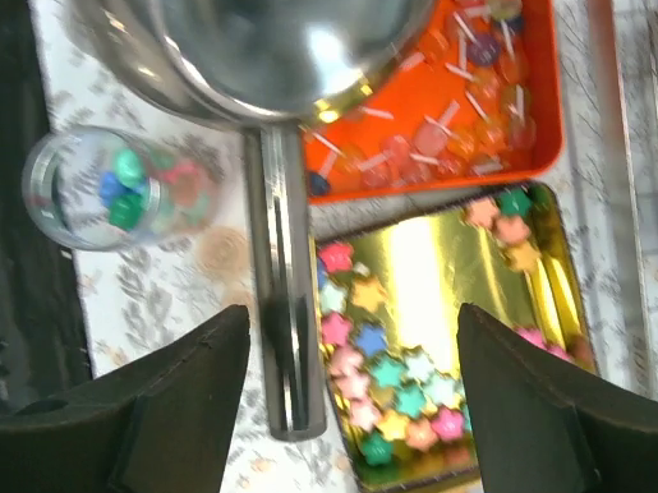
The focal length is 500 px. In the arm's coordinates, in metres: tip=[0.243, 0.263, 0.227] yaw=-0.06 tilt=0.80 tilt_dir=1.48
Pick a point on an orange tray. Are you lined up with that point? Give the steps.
Orange tray: pixel (418, 92)
Spot straight below the gripper: (348, 259)
Offset right in the picture: about 0.049 m
Offset up in the picture: about 0.116 m
Picture right, in the arm's axes = (cos(yaw), sin(yaw)) = (cos(-0.06), sin(-0.06)) = (0.998, -0.060)
Picture up, in the arm's axes = (-sin(yaw), cos(yaw)) = (0.060, 0.998)
Move = offset right * picture right + offset up * picture up = 0.049 * (0.998, -0.060) + 0.116 * (0.060, 0.998) = (0.056, 0.113) m
Goal = tip + move = (0.243, 0.263) + (0.056, 0.113) = (0.299, 0.376) m
Distance to move = sqrt(0.056^2 + 0.113^2) = 0.126 m
Lined up (within 0.02 m)? 0.126 >= 0.02, so no
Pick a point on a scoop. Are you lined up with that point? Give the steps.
Scoop: pixel (265, 36)
Spot straight below the gripper: (348, 259)
Offset right in the picture: about -0.024 m
Offset up in the picture: about 0.077 m
Picture right, in the arm's axes = (cos(yaw), sin(yaw)) = (cos(-0.06), sin(-0.06)) = (0.998, -0.060)
Picture up, in the arm's axes = (-sin(yaw), cos(yaw)) = (0.060, 0.998)
Move = offset right * picture right + offset up * picture up = -0.024 * (0.998, -0.060) + 0.077 * (0.060, 0.998) = (-0.019, 0.078) m
Goal = tip + move = (0.243, 0.263) + (-0.019, 0.078) = (0.224, 0.341) m
Distance to move = sqrt((-0.019)^2 + 0.078^2) = 0.080 m
Lined up (within 0.02 m)? 0.080 >= 0.02, so no
